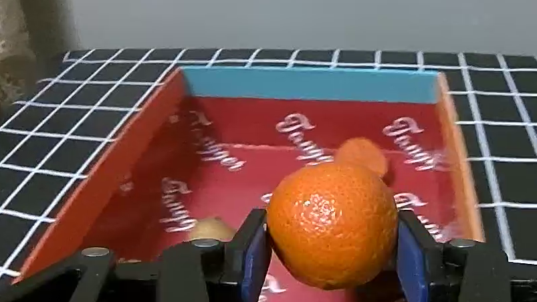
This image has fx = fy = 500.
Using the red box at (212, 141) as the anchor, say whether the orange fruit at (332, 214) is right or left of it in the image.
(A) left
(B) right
B

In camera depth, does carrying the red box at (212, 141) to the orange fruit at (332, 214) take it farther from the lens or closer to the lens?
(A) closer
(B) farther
A

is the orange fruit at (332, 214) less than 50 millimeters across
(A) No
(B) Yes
B

